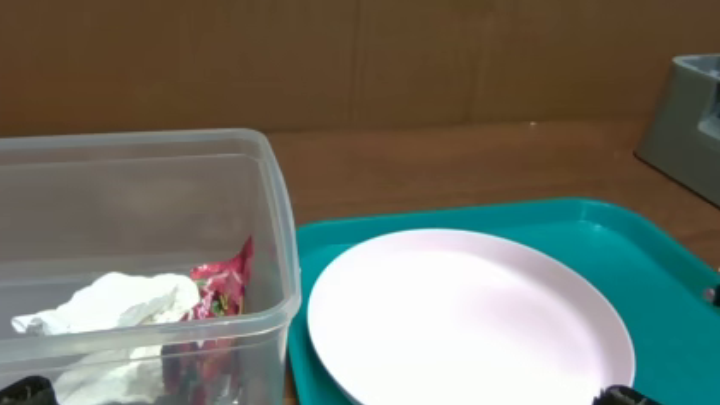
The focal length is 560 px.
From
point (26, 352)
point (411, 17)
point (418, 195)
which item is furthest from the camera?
point (411, 17)

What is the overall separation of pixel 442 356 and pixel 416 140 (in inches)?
12.98

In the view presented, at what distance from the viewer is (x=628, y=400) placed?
88 millimetres

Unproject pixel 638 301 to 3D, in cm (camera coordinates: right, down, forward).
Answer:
(19.0, 6.8, 38.9)

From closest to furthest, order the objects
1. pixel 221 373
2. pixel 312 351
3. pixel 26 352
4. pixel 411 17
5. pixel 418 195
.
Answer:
pixel 26 352 → pixel 221 373 → pixel 312 351 → pixel 418 195 → pixel 411 17

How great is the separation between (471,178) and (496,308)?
0.672 ft

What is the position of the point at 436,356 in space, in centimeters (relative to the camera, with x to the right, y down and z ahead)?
(4.4, 9.0, 32.5)

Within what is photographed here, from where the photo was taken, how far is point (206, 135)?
0.342 metres

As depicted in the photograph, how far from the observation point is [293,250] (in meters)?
0.239

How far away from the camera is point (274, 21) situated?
22.09 inches

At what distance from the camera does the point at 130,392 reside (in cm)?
20.6

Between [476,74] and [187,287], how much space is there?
45.1 cm

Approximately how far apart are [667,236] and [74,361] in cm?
41.8

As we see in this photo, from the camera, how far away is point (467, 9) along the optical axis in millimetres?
602

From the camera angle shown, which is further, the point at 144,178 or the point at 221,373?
the point at 144,178

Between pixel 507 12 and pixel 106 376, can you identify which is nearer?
pixel 106 376

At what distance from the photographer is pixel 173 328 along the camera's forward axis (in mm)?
195

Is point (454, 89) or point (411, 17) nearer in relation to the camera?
point (411, 17)

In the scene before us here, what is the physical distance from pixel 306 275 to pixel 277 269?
0.155 metres

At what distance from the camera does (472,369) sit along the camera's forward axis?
0.318 metres

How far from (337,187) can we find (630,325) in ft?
0.862

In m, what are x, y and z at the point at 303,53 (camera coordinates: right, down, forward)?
(-0.060, -0.156, 0.584)

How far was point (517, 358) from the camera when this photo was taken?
0.329m
